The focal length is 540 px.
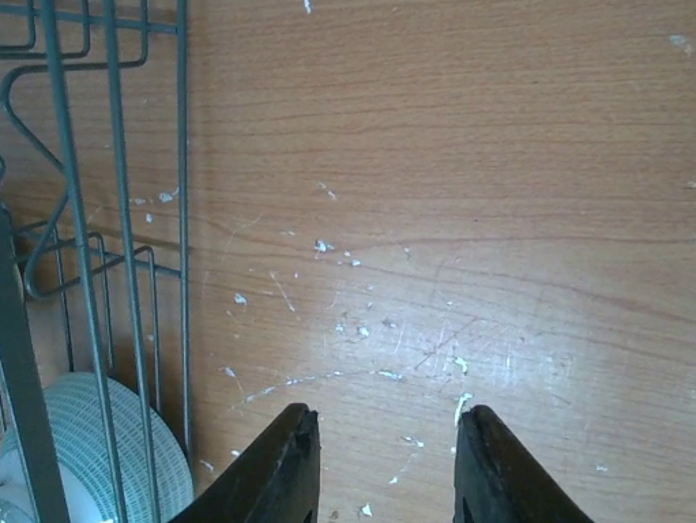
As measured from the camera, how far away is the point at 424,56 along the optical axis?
0.615 feet

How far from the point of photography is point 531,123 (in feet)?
0.598

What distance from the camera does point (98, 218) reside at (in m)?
0.278

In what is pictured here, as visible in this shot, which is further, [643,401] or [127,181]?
[127,181]

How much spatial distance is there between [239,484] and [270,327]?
19.9cm

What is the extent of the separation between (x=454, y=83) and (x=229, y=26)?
3.67 inches

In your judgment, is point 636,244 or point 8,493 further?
point 8,493

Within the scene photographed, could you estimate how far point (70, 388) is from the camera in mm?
291

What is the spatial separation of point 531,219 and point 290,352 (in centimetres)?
13.3

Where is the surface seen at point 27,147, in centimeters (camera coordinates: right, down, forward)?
(-16.2, -5.8, 27.7)

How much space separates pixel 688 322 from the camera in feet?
0.616

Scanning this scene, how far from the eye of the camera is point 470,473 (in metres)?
0.083

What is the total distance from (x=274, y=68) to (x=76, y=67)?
0.093m

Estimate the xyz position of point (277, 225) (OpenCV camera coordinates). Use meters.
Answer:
(-0.031, -0.016, 0.239)

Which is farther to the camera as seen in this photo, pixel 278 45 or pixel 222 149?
pixel 222 149

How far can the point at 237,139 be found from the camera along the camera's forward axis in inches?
9.03

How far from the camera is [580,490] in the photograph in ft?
0.765
